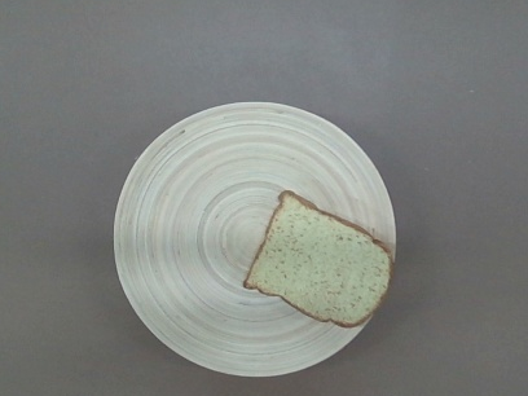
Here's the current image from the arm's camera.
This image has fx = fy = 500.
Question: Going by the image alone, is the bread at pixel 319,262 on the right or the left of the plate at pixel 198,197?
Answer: right

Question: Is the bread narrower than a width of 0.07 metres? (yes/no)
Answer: no

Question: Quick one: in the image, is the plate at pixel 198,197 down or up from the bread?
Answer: up

